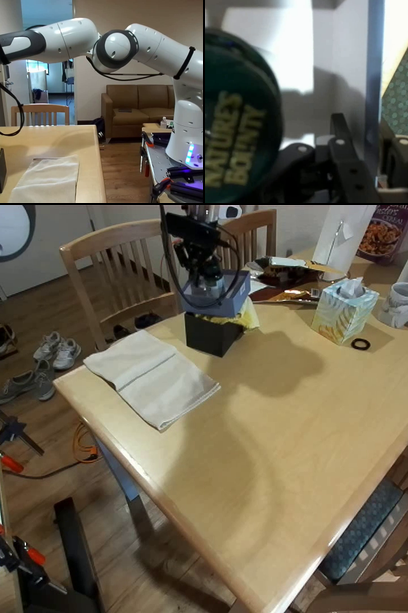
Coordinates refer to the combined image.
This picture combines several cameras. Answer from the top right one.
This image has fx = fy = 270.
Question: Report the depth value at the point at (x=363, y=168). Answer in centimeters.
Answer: Around 9.9 cm.

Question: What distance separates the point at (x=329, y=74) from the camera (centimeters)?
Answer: About 22.6 cm from the camera.

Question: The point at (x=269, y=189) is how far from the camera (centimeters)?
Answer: I'd estimate 9.4 cm.

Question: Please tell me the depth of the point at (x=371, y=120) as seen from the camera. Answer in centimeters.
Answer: Maybe 14.9 cm.

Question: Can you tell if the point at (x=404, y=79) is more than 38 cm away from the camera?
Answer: Yes.

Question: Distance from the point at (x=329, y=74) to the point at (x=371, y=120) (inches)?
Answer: About 3.4 in.

